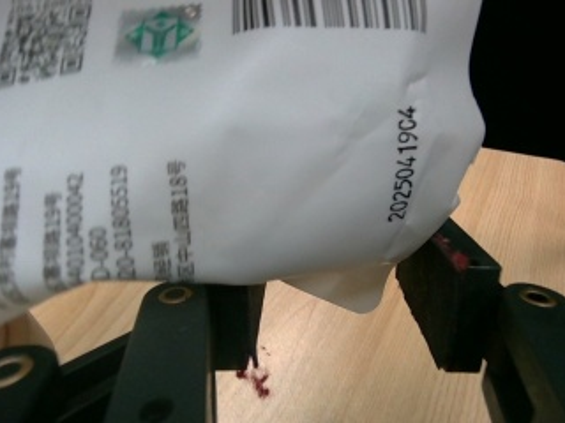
The spot at pixel (94,192) appears at a camera distance of 0.06 m.
The Euclidean distance from the spot at pixel (177,214) to the spot at pixel (246,212) measures 0.01 m.
The spot at pixel (177,214) lies at roughly 0.06 m from the camera.
Along the camera's viewing axis, the spot at pixel (467,279) is 0.07 m out.
Taking the spot at pixel (246,212) as the reference, the spot at pixel (385,369) is farther away by 0.12 m.
By my estimate, the spot at pixel (196,224) is 0.06 m from the camera.
